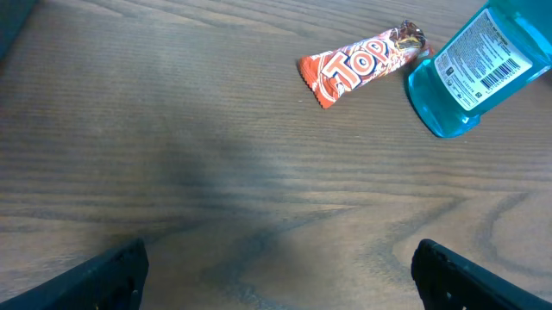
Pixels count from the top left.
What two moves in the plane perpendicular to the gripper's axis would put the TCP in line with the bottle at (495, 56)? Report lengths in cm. 16 cm right, then 5 cm up
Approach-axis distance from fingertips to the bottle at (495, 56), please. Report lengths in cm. 15 cm
